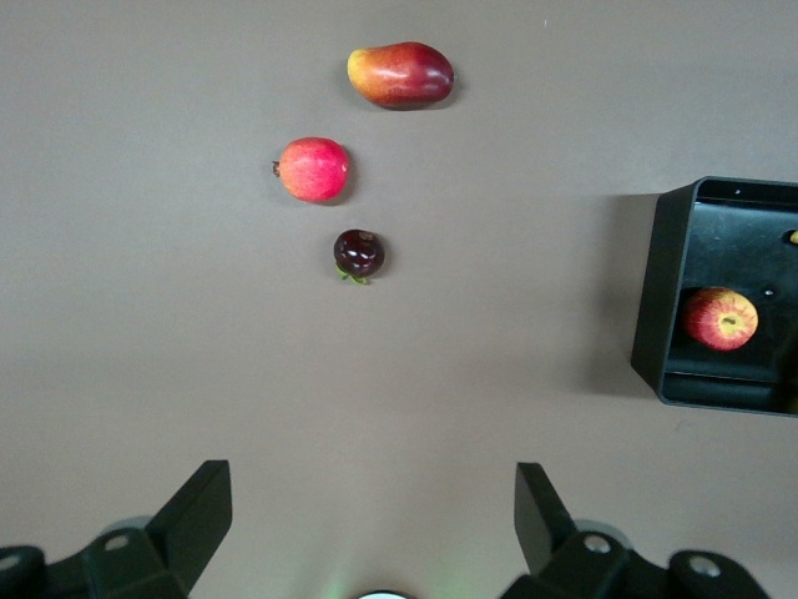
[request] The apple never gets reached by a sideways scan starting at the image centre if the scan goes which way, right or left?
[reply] left
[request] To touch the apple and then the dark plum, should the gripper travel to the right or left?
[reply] left
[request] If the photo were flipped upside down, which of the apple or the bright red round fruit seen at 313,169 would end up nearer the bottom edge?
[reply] the bright red round fruit
